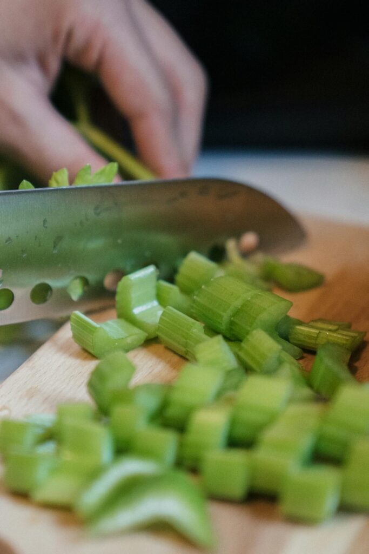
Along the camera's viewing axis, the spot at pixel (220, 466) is 28.2 cm out.
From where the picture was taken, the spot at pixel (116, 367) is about 32.5 cm away.
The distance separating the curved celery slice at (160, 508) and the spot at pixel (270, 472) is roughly 3.5 cm.
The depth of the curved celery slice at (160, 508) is 26.9 cm.
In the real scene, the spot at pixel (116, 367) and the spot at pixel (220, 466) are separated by 6.1 cm, point to point.
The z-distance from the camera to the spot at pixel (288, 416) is 29.2 cm.
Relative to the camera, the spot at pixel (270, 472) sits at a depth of 28.0 cm.
